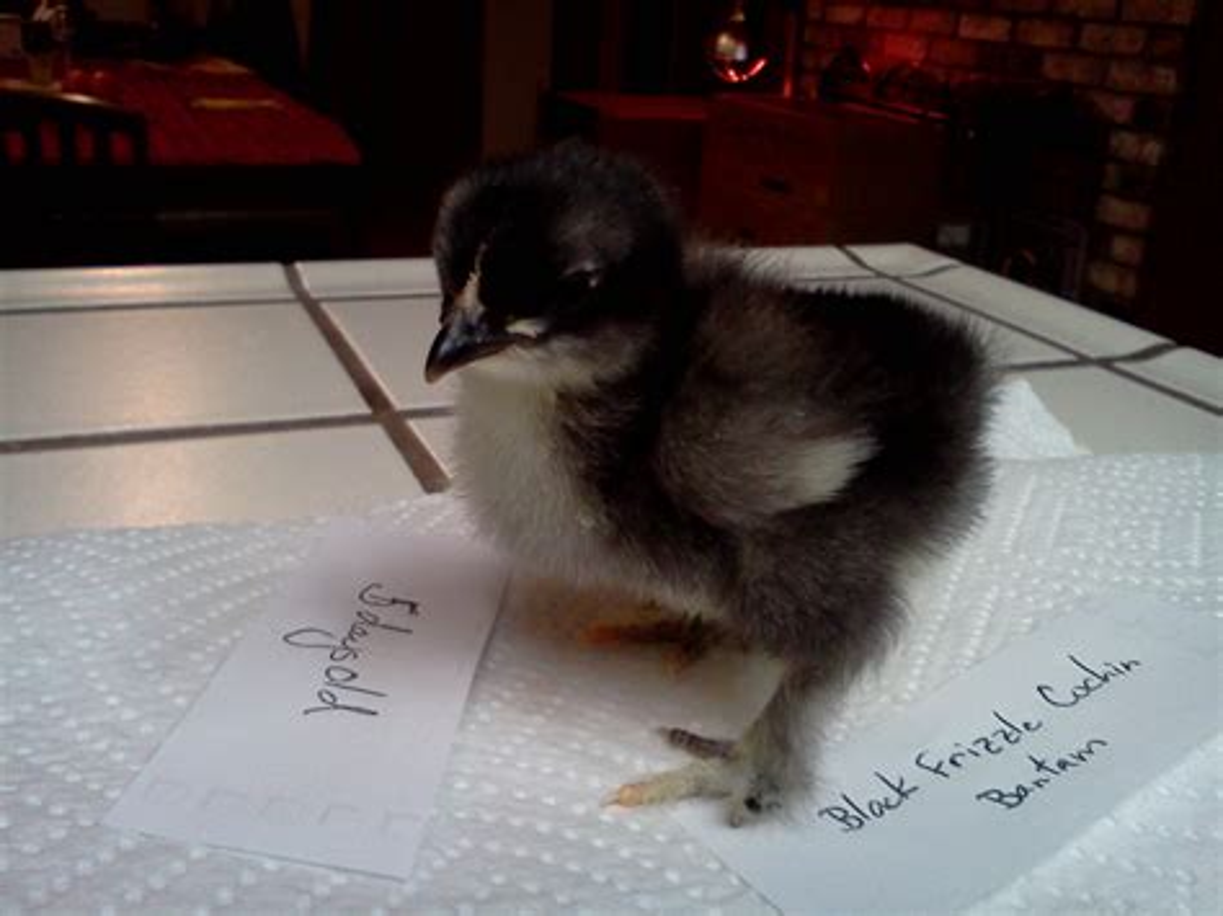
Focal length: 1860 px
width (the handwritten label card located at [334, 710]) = 3.2 cm
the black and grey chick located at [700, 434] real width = 5.2 cm
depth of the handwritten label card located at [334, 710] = 23.7 cm
